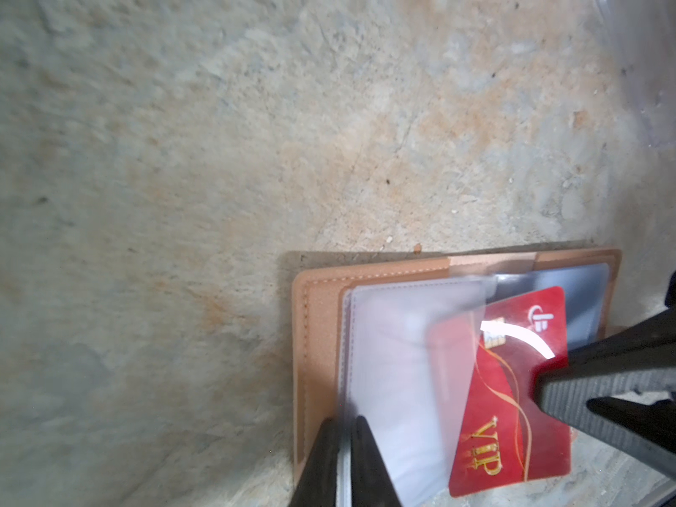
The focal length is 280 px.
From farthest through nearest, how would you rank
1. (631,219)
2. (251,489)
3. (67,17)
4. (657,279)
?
(657,279)
(631,219)
(251,489)
(67,17)

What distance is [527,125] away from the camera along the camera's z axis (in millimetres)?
108

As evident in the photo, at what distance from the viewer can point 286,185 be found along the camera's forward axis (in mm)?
81

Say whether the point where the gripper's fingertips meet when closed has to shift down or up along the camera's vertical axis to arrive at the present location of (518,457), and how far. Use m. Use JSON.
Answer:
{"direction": "down", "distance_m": 0.027}

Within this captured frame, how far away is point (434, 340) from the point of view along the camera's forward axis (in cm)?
10.0

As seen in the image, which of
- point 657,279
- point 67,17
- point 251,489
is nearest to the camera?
point 67,17

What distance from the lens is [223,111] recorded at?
0.240ft

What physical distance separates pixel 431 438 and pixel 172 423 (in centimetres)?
9.1

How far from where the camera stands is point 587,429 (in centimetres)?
10.4

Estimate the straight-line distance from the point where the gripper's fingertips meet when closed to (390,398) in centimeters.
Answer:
2.0

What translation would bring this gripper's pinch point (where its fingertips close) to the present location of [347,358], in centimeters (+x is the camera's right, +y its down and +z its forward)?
(0.2, -2.4, -0.1)

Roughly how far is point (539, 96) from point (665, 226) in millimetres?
123

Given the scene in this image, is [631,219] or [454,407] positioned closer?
[454,407]

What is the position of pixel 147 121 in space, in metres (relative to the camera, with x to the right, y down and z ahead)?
(-0.044, -0.028, 0.068)

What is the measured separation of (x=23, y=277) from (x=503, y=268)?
0.144m

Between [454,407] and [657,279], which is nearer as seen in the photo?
[454,407]

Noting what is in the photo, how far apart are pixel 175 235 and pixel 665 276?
0.256 metres

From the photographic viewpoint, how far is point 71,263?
0.220ft

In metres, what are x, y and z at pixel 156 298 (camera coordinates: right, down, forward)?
(-0.047, 0.011, 0.074)

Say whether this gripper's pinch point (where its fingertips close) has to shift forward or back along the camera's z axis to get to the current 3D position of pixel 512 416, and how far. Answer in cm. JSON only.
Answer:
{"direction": "forward", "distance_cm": 2.3}

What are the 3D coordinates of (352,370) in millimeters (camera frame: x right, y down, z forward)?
(5, 36, 90)

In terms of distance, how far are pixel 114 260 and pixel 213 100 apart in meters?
0.044

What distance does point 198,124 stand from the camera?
0.072 metres

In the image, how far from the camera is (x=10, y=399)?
0.067 metres

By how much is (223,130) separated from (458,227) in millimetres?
82

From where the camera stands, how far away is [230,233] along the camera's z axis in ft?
0.256

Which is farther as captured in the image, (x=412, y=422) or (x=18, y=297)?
(x=412, y=422)
